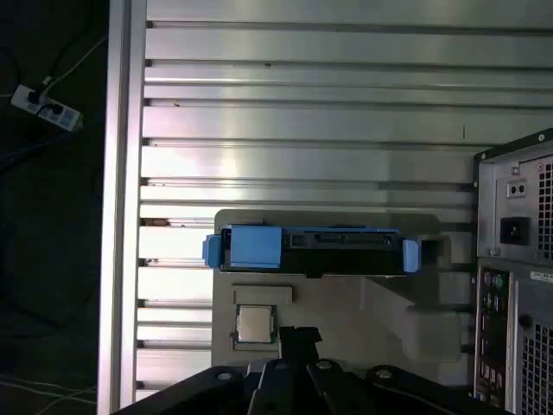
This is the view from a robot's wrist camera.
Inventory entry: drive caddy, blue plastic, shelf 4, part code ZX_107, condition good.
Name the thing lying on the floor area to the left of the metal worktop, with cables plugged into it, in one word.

Strip

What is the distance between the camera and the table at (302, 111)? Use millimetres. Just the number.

343

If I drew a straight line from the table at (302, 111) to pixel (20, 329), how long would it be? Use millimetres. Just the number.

1287

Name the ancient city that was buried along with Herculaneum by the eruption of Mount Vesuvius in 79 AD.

Pompeii

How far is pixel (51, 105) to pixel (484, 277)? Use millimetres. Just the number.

1340

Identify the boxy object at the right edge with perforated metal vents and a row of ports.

It is the back of a desktop computer case.

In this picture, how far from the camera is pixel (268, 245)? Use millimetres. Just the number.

179

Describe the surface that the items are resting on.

The items are on a silvery metal worktop with long parallel grooves.

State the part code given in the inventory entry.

ZX_107

